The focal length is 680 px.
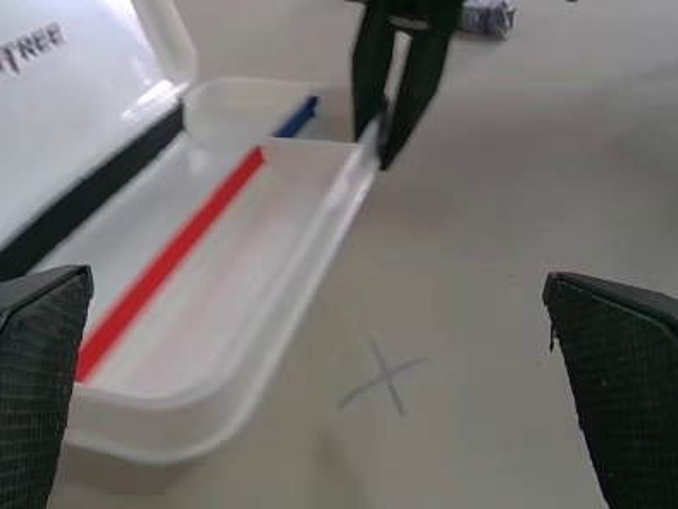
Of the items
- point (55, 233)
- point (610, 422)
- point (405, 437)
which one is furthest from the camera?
point (55, 233)

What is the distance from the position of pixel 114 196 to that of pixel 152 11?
0.09 meters

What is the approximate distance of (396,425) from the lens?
0.20m

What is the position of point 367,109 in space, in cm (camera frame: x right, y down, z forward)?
(1.1, -5.9, 27.7)

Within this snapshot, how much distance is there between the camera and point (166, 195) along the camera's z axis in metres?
0.28

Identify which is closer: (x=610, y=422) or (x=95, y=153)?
(x=610, y=422)

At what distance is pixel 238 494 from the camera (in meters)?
0.18

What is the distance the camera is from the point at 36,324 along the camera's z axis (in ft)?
0.25

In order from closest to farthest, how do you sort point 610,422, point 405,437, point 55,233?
1. point 610,422
2. point 405,437
3. point 55,233

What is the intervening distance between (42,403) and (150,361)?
0.462ft

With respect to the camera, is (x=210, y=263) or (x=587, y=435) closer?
(x=587, y=435)

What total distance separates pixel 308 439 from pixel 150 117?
173mm

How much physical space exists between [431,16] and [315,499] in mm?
185

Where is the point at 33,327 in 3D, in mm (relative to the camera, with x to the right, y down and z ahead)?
(-35, 9, 76)

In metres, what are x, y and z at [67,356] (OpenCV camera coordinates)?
(-0.037, 0.014, 0.089)

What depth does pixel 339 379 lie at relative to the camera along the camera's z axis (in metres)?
0.21

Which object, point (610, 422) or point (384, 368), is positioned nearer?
point (610, 422)

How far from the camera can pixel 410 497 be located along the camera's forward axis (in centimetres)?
18.4

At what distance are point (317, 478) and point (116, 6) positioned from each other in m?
0.22

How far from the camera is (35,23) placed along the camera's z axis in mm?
251

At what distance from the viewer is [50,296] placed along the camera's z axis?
0.08 meters

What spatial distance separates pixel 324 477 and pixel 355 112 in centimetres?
14.9

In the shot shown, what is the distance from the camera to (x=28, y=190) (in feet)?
0.78
